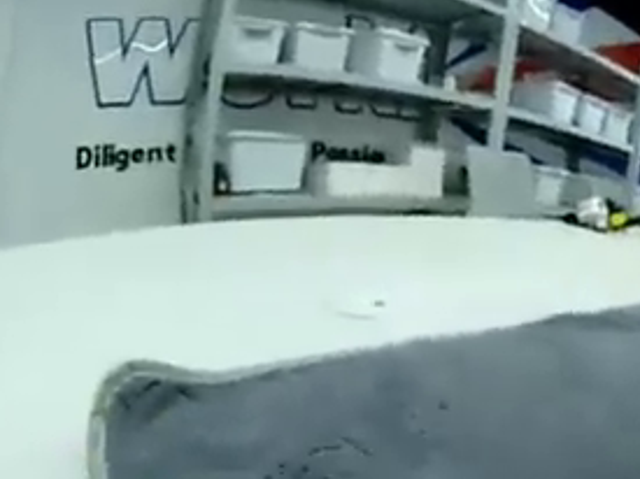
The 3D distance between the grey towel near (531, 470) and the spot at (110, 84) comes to 2.59 m.
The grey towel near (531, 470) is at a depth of 0.15 m.
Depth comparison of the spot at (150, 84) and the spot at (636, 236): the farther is the spot at (150, 84).
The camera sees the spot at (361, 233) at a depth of 0.77 m.
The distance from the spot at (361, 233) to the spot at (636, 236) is 0.82 m.
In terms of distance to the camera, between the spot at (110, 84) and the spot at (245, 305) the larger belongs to the spot at (110, 84).
